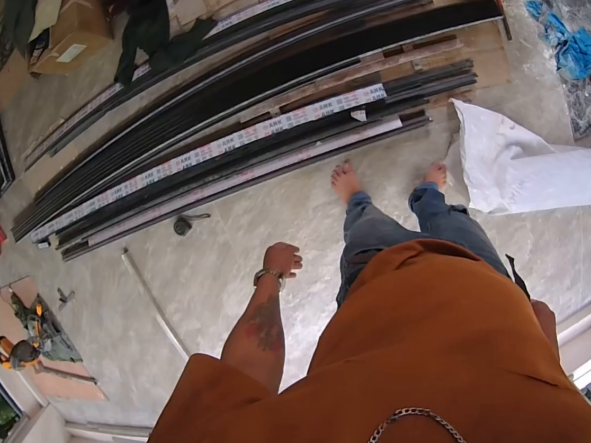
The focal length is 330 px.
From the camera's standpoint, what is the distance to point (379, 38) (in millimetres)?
1152

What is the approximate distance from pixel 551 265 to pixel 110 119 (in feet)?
8.226

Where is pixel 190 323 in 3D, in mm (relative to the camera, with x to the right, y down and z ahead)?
(-578, 557, 1648)

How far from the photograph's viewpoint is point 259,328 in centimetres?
48.7

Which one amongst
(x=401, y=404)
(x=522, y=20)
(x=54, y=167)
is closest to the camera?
(x=401, y=404)

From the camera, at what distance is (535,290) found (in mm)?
1502

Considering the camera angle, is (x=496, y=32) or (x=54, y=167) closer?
(x=496, y=32)

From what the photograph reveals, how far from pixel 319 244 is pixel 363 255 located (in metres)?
0.878

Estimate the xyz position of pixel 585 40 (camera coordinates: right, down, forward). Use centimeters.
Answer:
(148.1, -92.4, 96.7)

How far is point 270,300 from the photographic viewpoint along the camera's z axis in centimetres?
57.8

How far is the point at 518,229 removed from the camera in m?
1.403

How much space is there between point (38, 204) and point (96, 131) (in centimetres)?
56.4

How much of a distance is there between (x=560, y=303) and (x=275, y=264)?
6.390 feet

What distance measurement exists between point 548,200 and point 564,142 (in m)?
0.432

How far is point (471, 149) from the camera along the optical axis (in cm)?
109.3

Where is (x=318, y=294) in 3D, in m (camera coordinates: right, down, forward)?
(0.104, 0.346, 1.522)

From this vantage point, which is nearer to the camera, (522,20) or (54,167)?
(522,20)

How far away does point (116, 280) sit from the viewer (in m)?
1.614

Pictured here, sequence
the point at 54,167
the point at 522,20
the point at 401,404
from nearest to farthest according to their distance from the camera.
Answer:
1. the point at 401,404
2. the point at 522,20
3. the point at 54,167

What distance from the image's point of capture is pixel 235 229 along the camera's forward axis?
1459 millimetres

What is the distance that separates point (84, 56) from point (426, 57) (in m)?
1.675

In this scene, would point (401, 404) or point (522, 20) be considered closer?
point (401, 404)

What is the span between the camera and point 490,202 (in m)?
1.071
